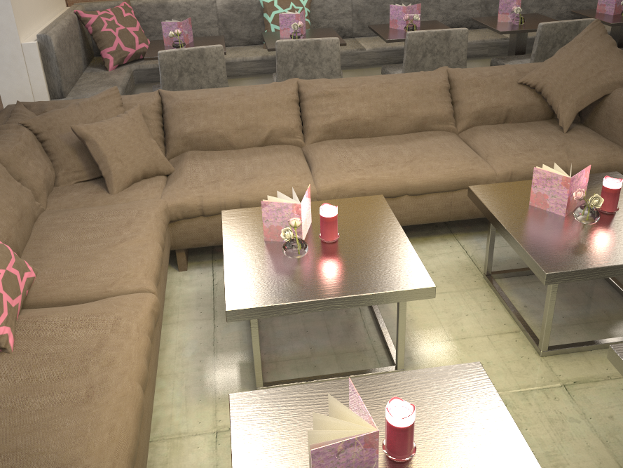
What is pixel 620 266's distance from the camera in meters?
2.04

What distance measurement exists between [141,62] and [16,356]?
3129mm

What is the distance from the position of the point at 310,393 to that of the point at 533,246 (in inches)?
39.7

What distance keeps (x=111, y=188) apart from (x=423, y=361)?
1.46 meters

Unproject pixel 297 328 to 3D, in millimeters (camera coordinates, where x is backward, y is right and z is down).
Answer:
(-2458, -55, 367)

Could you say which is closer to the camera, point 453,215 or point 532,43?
point 453,215

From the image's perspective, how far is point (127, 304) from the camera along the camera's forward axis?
197 centimetres

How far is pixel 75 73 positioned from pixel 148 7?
90 cm

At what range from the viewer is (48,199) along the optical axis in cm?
262

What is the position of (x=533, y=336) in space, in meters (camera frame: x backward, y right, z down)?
(-2.34, 0.82, 0.37)

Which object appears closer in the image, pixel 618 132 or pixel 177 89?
pixel 618 132

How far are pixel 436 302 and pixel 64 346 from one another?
57.0 inches

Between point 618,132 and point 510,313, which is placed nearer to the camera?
point 510,313

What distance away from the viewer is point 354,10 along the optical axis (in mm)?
4741

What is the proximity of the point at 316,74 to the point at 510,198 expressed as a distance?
1.62 meters

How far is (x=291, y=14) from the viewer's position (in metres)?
3.98

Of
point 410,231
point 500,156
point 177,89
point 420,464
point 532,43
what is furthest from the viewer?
point 532,43

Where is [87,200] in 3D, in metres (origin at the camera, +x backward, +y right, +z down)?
(-2.62, -0.95, -0.14)

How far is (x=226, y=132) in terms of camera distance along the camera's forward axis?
297 centimetres

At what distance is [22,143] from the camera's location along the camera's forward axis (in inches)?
101

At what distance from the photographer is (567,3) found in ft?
16.3

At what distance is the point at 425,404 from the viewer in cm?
154

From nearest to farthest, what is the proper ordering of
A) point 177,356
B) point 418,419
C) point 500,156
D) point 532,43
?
point 418,419 < point 177,356 < point 500,156 < point 532,43
